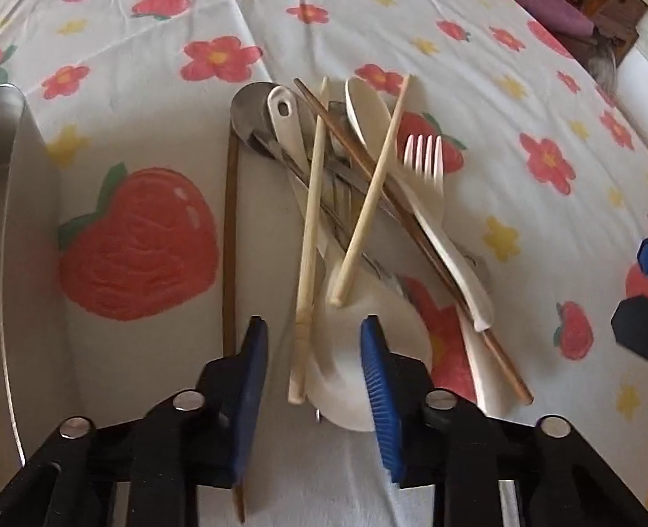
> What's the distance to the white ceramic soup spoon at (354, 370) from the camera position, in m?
0.13 metres
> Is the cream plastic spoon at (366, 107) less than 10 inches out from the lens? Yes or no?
yes
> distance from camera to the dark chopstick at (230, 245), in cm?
17 centimetres
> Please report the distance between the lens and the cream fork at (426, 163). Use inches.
8 inches
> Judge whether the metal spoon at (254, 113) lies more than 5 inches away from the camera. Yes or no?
yes
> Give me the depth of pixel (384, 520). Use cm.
13 centimetres
